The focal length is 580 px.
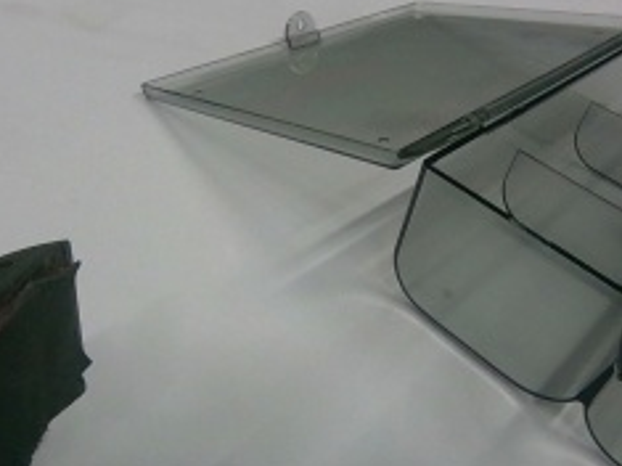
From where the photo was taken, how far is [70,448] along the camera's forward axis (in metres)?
0.12

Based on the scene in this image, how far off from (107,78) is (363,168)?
111 mm

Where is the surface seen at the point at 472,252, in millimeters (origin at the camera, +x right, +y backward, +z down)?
(40, -142, 5)

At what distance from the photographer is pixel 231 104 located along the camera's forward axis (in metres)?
0.23

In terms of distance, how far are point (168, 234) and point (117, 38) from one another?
0.13 meters

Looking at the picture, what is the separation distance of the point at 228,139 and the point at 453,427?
0.13 metres

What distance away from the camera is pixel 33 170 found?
18.6 centimetres

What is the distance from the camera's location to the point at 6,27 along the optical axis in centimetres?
25.0

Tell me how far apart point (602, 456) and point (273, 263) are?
3.94 inches

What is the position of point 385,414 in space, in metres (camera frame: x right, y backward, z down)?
(0.018, -0.141, 0.045)

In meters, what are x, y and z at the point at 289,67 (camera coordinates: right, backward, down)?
(-0.010, -0.262, -0.075)

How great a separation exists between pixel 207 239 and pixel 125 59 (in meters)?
0.12

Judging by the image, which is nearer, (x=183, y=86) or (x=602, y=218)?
(x=602, y=218)

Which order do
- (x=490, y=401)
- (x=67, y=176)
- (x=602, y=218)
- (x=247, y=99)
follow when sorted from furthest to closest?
(x=247, y=99), (x=602, y=218), (x=67, y=176), (x=490, y=401)

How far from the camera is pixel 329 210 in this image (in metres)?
0.19

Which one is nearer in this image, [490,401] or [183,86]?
[490,401]

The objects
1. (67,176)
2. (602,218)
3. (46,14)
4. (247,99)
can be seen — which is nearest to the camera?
(67,176)

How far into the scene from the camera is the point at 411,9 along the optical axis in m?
0.33

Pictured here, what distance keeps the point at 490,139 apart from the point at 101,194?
12.0cm

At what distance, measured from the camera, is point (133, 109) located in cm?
22.0

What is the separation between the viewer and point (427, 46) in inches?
11.76

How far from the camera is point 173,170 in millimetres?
197
